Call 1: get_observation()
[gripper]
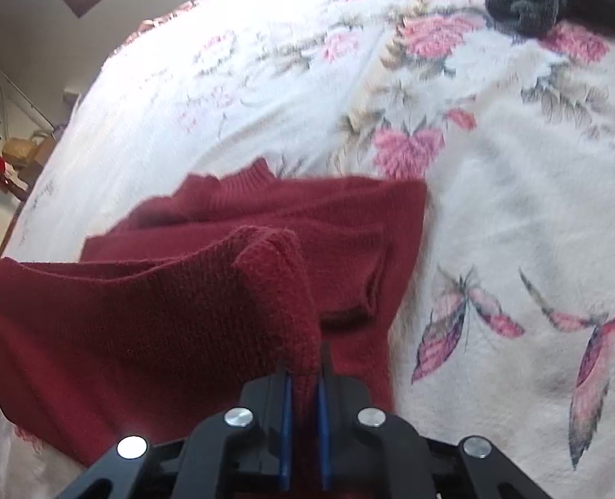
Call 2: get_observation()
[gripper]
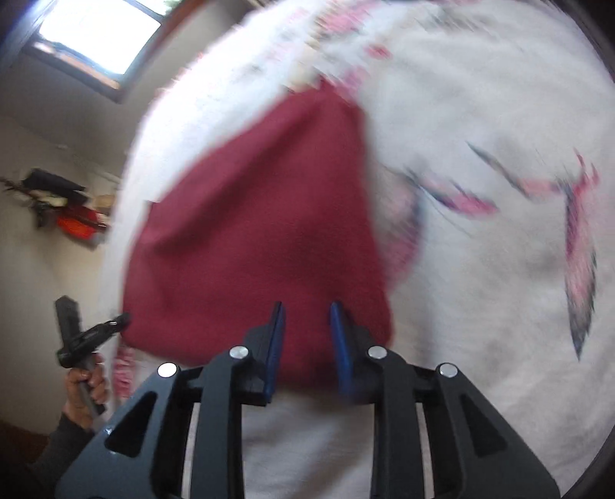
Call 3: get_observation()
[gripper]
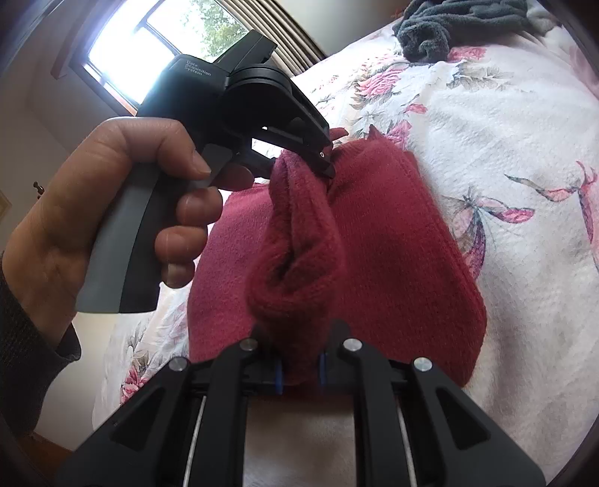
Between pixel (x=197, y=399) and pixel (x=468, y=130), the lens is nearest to pixel (x=197, y=399).
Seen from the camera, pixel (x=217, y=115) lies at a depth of 10 centimeters.
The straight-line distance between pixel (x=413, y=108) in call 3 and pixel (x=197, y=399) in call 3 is 35 centimeters.
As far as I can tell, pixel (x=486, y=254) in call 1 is 23 centimeters from the camera.
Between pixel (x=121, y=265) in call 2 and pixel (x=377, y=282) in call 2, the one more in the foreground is pixel (x=377, y=282) in call 2.
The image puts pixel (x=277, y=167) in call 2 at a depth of 19 centimeters.
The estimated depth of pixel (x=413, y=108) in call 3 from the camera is 24 centimeters.
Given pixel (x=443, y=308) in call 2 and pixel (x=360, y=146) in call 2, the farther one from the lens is pixel (x=360, y=146) in call 2.
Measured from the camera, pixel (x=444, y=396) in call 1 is 20 centimeters away.
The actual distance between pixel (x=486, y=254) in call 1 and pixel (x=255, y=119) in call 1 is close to 37 centimeters.
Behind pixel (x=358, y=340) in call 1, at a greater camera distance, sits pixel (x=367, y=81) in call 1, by 17 centimeters.
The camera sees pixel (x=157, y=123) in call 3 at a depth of 8 centimeters.
